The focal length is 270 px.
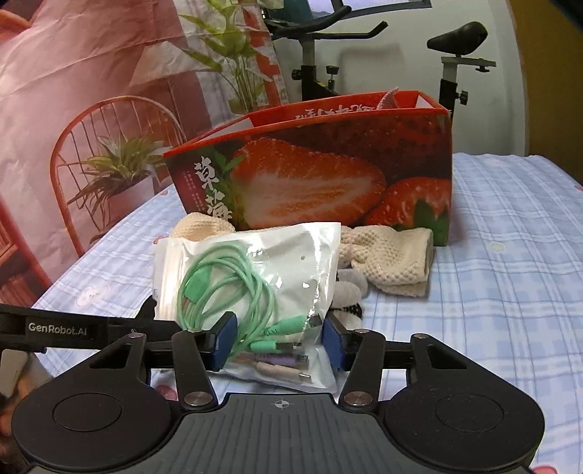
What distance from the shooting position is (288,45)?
950mm

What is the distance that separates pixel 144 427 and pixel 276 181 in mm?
238

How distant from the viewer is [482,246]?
0.671ft

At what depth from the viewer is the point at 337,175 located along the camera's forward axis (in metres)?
0.23

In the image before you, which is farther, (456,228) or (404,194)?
(456,228)

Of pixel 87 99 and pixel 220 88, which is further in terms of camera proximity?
pixel 220 88

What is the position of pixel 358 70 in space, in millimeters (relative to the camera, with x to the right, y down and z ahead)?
(381, -889, 1053)

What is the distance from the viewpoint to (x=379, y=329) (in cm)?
17.5

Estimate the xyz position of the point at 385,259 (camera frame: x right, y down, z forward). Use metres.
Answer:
(0.080, 0.003, 0.196)

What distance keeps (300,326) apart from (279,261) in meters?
0.04

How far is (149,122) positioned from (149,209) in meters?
0.27

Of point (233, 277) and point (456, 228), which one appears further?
point (456, 228)

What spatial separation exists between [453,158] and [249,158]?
387mm

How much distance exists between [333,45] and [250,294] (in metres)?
1.42

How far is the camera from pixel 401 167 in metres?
0.20

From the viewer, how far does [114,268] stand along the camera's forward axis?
0.37 meters

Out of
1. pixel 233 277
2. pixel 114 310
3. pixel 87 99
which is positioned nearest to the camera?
pixel 233 277

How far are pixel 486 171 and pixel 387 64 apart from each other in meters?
0.99

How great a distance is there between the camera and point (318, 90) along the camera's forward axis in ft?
3.24

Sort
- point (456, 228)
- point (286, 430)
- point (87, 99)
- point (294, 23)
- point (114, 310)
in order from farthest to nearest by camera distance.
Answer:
point (294, 23)
point (87, 99)
point (114, 310)
point (456, 228)
point (286, 430)

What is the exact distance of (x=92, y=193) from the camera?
55.1 cm

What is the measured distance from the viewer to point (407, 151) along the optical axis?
0.617 ft

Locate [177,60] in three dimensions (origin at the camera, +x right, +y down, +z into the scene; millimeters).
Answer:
(-305, -582, 617)
